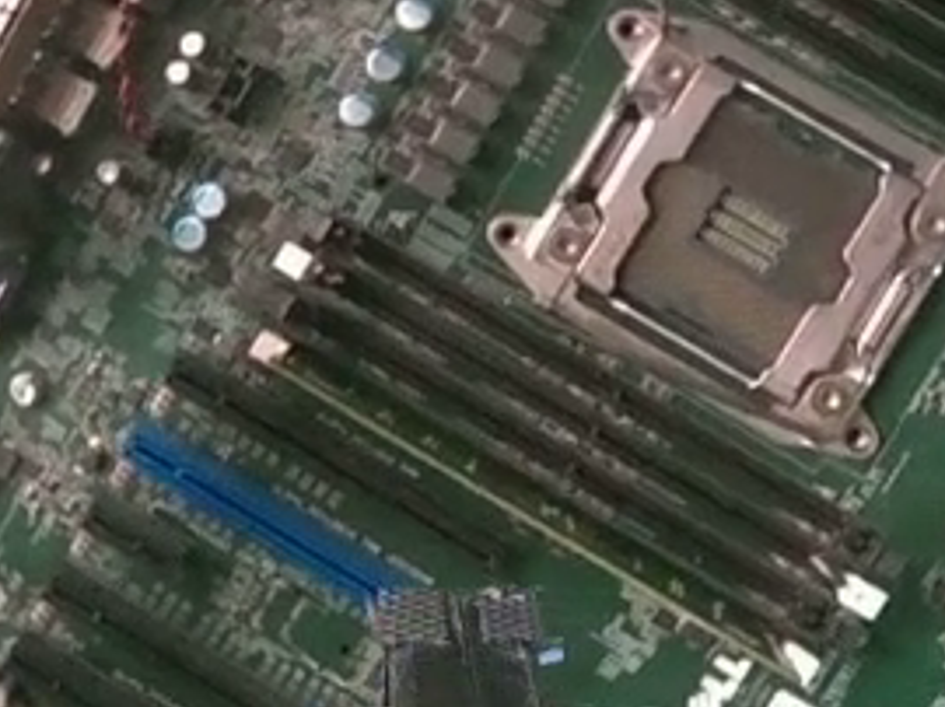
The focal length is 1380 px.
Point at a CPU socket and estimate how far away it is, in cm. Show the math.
Position in the image: (750, 232)
Edges: (588, 143), (908, 323)
Apparent size = √((908 - 588)² + (323 - 143)²) = 367 px
Actual size ≈ 8.4 cm
Distance = focal length · actual size / apparent size = 1380 · 8.4 / 367 = 31.6 cm
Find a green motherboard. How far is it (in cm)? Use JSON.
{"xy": [274, 292], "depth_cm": 31.7}
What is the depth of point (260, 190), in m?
0.34
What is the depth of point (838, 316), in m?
0.32
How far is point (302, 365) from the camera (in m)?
0.33
